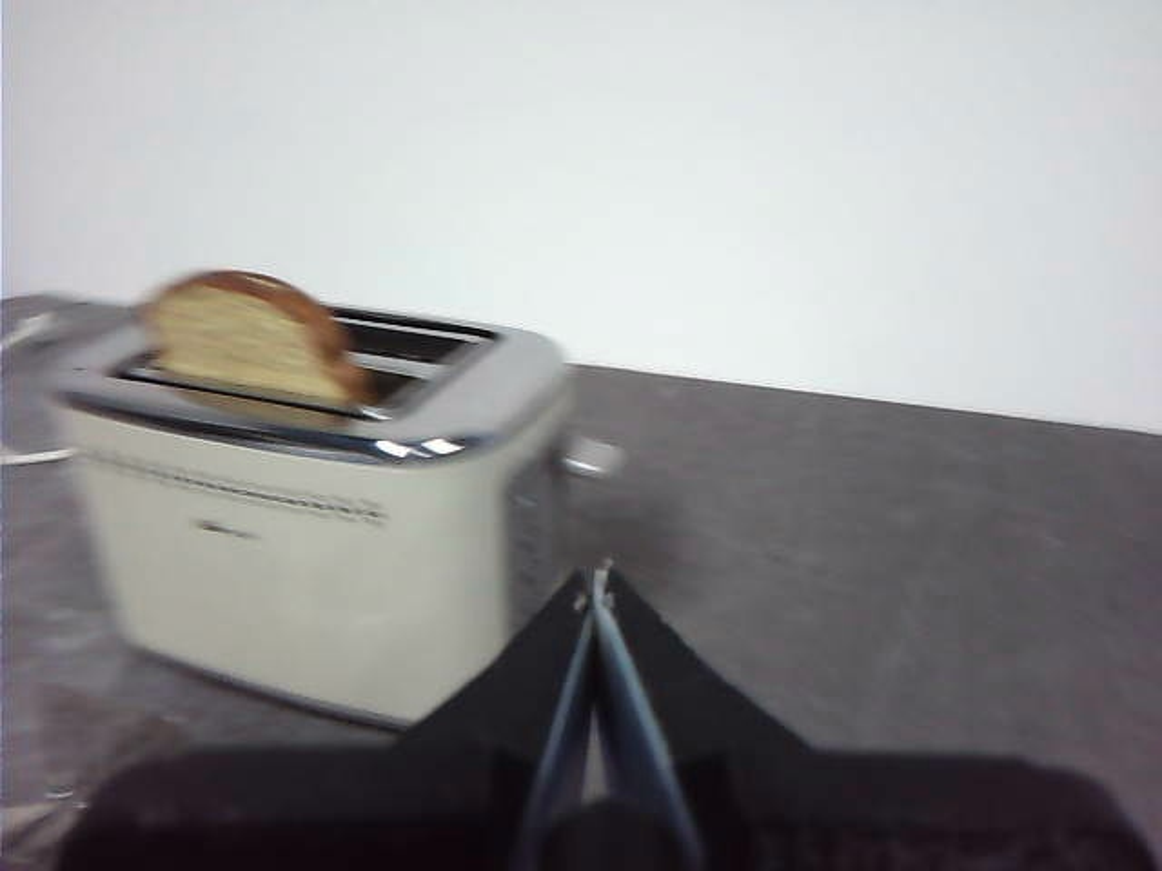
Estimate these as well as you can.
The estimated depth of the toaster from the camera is 37.5 centimeters.
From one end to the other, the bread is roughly 10.4 centimeters.
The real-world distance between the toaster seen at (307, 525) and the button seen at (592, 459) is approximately 14.4 centimeters.
